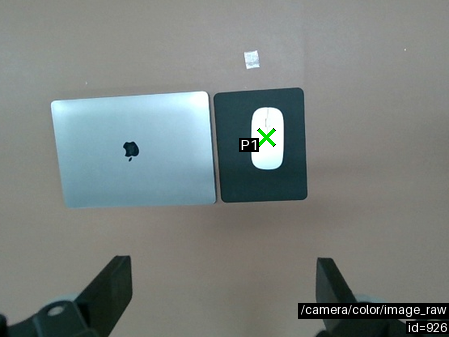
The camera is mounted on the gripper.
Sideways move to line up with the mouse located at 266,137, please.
0.050 m right

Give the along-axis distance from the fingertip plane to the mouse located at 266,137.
0.414 m

